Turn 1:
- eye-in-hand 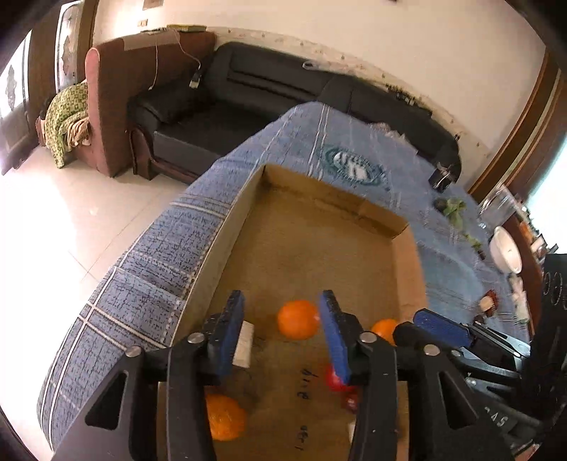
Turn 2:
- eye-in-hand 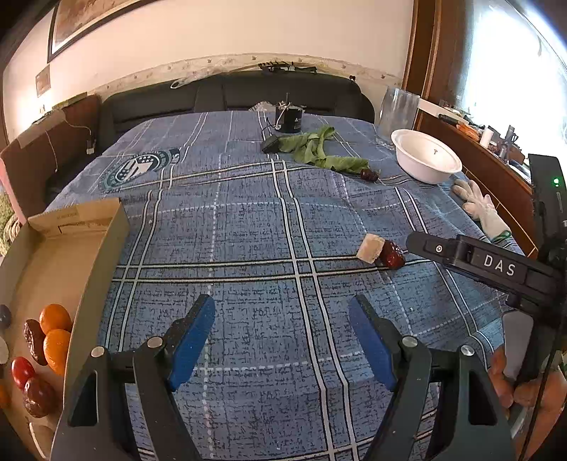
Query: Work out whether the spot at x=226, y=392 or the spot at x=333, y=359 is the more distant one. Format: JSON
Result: {"answer": "spot at x=333, y=359"}
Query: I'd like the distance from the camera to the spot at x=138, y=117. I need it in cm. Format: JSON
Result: {"answer_cm": 100.9}
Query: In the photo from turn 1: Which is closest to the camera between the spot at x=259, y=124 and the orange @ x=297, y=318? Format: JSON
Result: {"answer": "orange @ x=297, y=318"}
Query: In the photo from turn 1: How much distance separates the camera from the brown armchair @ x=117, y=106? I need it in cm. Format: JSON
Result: {"answer_cm": 78.7}
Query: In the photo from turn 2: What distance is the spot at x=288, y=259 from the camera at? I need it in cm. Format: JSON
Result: {"answer_cm": 19.0}
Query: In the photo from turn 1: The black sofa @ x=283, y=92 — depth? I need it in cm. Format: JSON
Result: {"answer_cm": 111.4}
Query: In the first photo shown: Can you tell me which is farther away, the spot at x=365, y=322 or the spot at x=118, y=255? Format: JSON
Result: {"answer": "spot at x=118, y=255"}
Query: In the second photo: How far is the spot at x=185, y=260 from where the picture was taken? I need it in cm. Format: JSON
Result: {"answer_cm": 18.0}
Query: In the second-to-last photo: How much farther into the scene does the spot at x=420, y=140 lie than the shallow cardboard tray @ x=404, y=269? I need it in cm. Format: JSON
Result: {"answer_cm": 84.0}
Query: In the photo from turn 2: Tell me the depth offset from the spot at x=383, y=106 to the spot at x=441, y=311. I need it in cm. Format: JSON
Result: {"answer_cm": -24.9}
